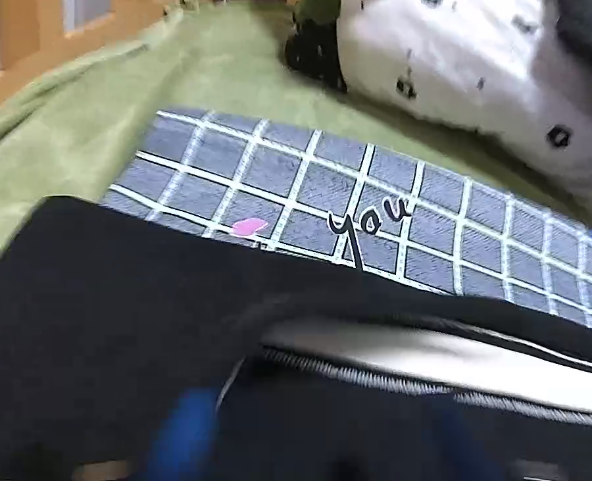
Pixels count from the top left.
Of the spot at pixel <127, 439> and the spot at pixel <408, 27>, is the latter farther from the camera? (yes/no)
yes
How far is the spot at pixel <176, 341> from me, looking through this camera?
19 centimetres
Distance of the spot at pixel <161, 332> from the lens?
19 centimetres
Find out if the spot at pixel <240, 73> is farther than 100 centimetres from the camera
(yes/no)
no
